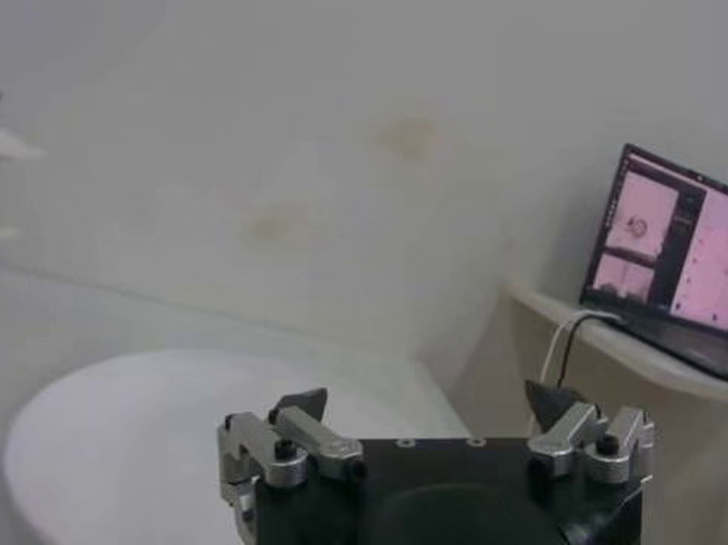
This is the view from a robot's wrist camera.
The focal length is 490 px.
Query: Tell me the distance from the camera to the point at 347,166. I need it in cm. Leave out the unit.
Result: 71.5
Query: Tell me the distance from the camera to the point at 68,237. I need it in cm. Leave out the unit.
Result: 67.7
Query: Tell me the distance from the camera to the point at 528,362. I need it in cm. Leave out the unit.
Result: 81.9
